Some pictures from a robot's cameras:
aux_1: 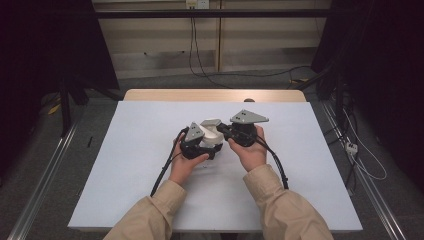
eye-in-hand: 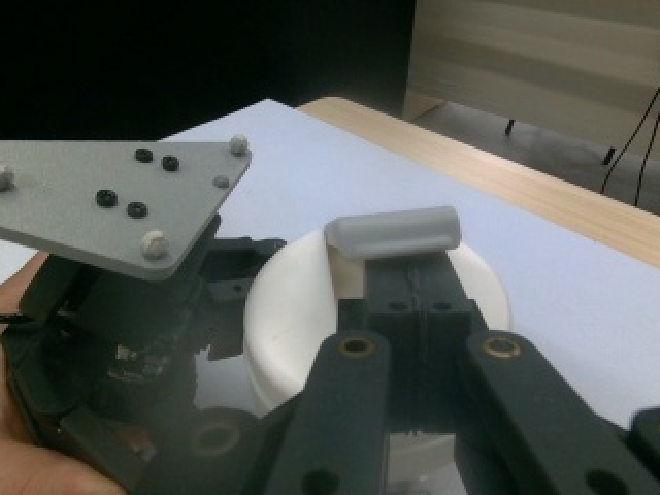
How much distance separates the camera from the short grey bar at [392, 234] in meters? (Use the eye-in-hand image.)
The depth of the short grey bar at [392, 234] is 0.097 metres.

